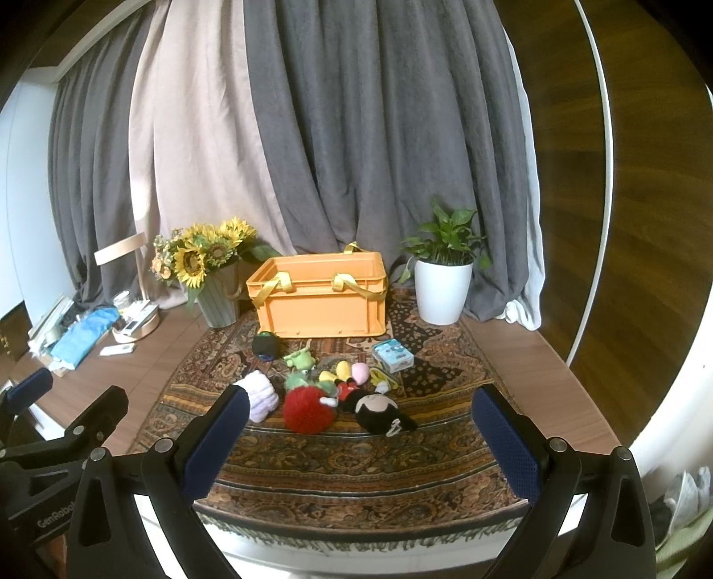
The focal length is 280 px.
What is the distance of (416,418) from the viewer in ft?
1.285

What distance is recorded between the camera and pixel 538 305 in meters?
0.569

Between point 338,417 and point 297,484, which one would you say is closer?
point 297,484

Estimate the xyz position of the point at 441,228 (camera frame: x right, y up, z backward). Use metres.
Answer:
(0.166, 0.159, -0.532)

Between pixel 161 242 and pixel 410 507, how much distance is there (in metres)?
0.727

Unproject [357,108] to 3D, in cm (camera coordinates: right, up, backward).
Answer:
(-0.9, 50.2, -56.7)

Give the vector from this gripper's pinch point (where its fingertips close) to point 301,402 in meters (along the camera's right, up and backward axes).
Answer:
(-0.085, -0.100, -0.236)

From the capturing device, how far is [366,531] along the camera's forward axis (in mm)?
235

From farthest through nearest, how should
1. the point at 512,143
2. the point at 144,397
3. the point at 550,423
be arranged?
the point at 512,143 → the point at 144,397 → the point at 550,423

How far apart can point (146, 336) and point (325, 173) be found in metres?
0.680

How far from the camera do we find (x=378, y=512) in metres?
0.258

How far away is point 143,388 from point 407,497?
1.802ft

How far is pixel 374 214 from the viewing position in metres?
0.645

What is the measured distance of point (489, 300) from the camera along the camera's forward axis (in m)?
0.624

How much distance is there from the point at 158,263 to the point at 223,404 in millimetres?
603

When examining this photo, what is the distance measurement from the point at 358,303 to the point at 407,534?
1.429ft

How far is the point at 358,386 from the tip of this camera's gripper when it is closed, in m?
0.353

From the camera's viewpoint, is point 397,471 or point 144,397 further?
point 144,397

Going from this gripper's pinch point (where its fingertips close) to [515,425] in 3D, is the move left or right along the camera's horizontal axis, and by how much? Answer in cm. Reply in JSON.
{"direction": "right", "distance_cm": 5.0}

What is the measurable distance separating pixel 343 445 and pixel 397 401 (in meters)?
0.120

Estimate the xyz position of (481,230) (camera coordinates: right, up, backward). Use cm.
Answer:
(29.3, 18.5, -60.4)

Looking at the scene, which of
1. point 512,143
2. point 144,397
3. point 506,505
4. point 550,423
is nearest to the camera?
point 506,505

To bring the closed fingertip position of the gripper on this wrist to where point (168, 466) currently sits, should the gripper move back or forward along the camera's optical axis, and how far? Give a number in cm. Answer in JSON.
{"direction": "back", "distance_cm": 7.6}

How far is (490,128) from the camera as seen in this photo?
0.462 meters

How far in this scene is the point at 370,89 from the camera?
0.483m

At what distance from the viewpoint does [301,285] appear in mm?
548
